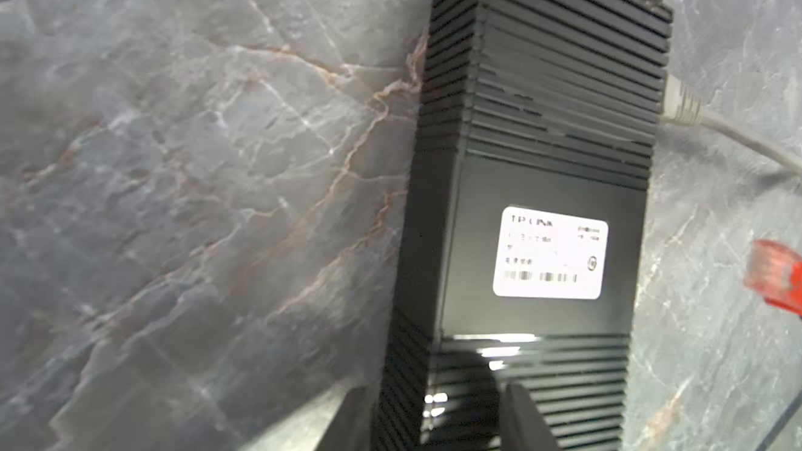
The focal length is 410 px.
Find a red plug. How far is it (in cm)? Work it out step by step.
Position in the image: (788, 278)
Opposite edges: (779, 306), (800, 256)
Apparent span = √((800 − 779)² + (306 − 256)²) = 54 px
Physical span ≈ 1.4 cm
Distance = focal length × physical span / apparent span = 410 × 1.4 / 54 = 10.6 cm
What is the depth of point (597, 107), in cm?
10.8
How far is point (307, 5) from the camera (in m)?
0.10
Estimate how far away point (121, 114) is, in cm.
8.5
